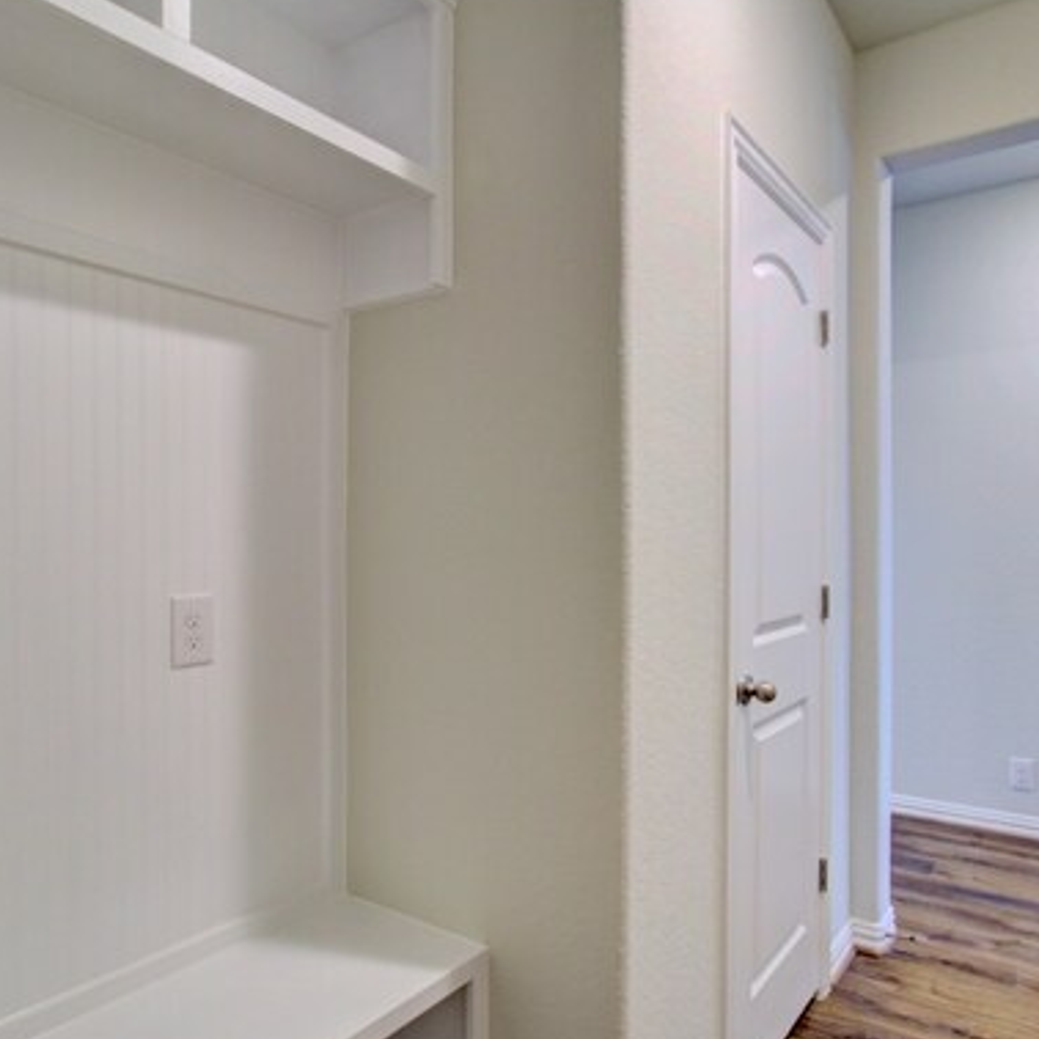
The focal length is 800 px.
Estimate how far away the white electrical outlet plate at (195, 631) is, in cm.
146.8
